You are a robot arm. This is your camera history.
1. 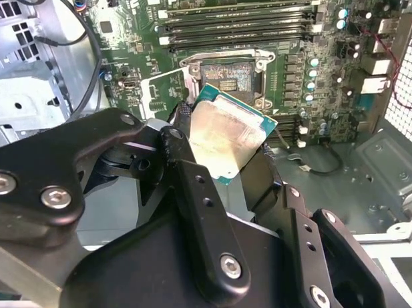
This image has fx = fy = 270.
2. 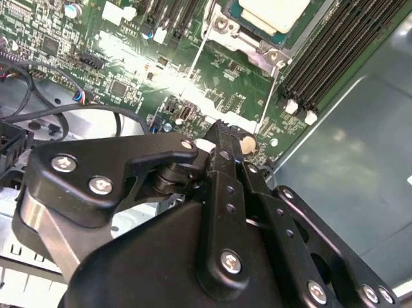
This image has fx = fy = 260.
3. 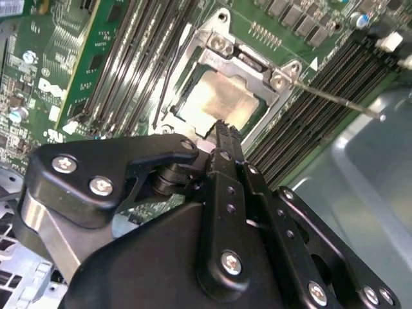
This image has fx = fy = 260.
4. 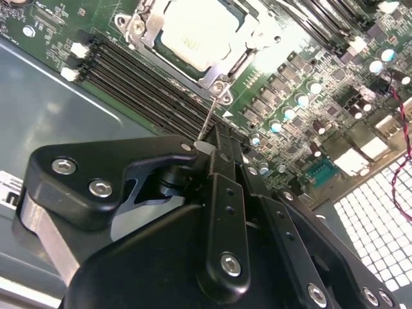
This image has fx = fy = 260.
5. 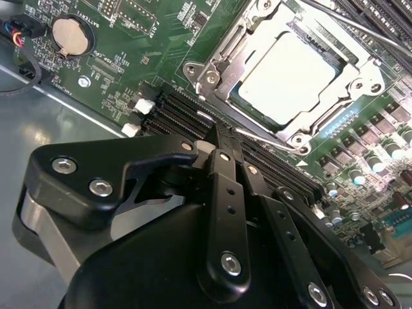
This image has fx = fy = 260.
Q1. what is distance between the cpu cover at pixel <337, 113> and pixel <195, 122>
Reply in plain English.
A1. Straight line: 8.8 centimetres.

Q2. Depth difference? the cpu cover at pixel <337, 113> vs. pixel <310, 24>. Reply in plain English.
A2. I'd say 2.3 centimetres.

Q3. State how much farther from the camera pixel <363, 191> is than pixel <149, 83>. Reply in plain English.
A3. Estimated 3.5 centimetres.

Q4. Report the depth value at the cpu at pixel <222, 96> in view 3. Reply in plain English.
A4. That's 16.8 centimetres.

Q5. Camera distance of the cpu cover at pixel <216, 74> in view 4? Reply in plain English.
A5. Its depth is about 18.6 centimetres.

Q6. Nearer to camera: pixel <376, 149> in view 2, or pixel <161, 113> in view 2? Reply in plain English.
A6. Pixel <376, 149> in view 2 is in front.

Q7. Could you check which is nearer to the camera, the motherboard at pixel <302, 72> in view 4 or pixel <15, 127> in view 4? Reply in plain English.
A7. Closer: the motherboard at pixel <302, 72> in view 4

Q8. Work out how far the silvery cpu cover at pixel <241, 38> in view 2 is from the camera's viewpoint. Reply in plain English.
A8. Depth: 18.5 centimetres.

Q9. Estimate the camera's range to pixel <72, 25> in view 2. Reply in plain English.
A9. Maybe 18.8 centimetres.

